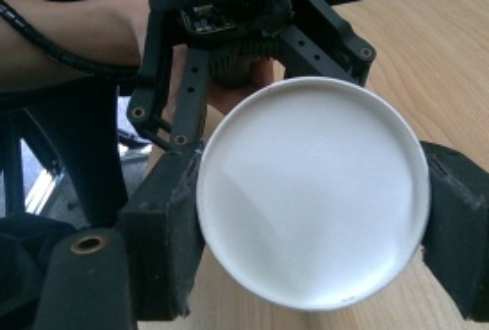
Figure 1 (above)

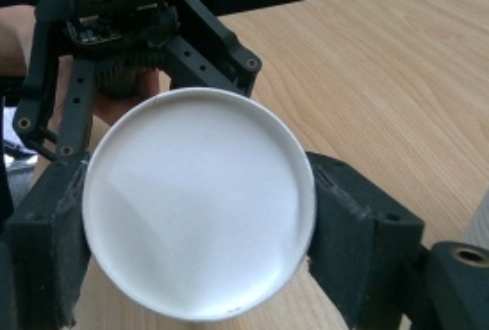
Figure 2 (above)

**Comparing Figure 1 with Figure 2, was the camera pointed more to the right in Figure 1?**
No.

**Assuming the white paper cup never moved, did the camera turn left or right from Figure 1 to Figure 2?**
Right.

